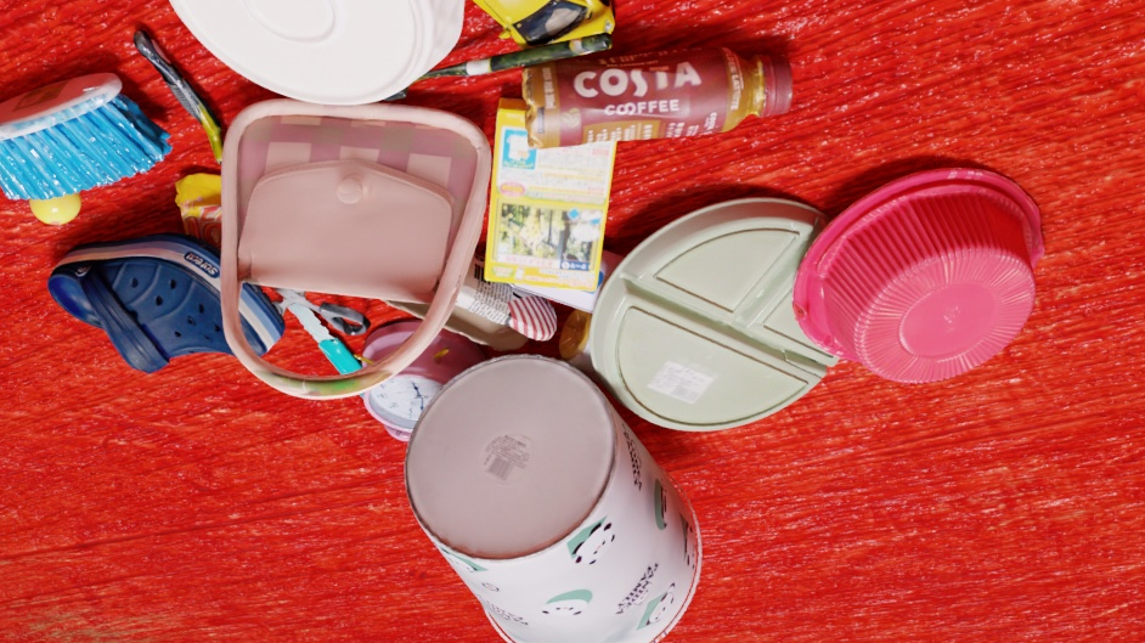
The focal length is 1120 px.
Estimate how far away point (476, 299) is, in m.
0.881
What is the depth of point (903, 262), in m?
0.808
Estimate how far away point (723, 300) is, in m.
0.886
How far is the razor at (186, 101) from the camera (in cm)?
82.6
